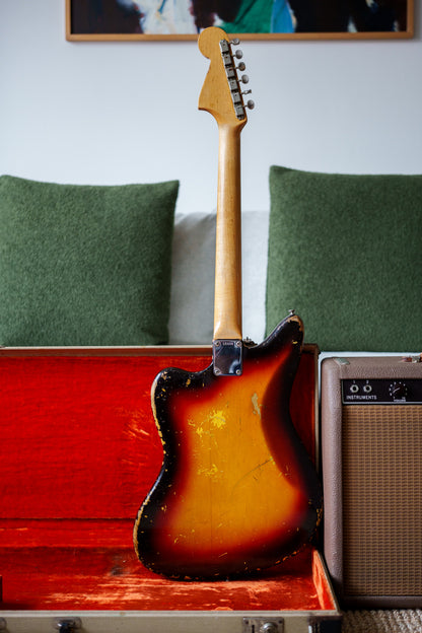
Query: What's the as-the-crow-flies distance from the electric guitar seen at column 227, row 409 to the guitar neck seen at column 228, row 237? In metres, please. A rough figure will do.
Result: approximately 0.3 m
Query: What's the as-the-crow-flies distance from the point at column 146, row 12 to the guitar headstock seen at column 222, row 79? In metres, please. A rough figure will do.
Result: approximately 1.0 m
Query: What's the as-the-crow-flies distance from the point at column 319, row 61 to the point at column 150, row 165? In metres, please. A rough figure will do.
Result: approximately 0.6 m
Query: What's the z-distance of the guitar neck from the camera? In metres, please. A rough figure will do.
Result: approximately 1.7 m
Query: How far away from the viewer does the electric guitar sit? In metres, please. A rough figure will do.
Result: approximately 1.6 m
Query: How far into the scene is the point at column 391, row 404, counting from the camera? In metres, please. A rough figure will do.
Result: approximately 1.6 m
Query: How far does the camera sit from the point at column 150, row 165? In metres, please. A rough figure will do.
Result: approximately 2.7 m
